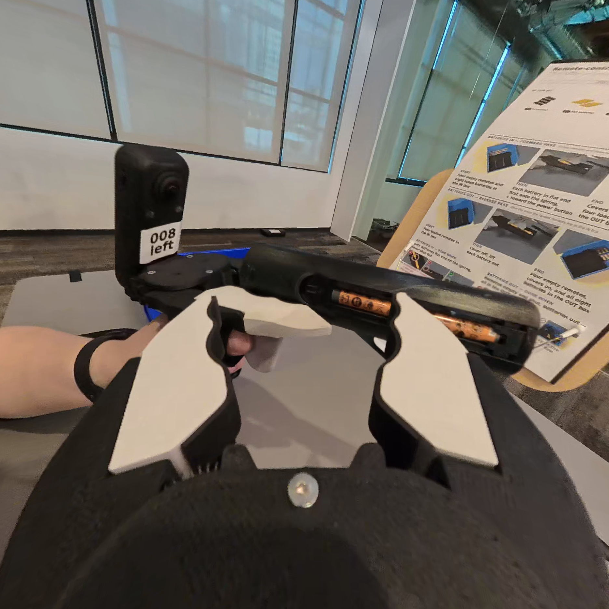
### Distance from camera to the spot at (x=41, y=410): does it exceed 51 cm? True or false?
False

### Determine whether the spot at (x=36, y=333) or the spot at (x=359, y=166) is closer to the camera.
spot at (x=36, y=333)

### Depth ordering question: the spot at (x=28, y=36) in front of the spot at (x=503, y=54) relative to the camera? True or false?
True

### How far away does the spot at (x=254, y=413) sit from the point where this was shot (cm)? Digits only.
37.5

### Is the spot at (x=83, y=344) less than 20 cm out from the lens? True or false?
False

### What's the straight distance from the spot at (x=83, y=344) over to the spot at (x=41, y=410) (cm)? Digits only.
8.2

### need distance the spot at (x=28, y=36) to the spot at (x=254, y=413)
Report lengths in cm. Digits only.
285.3

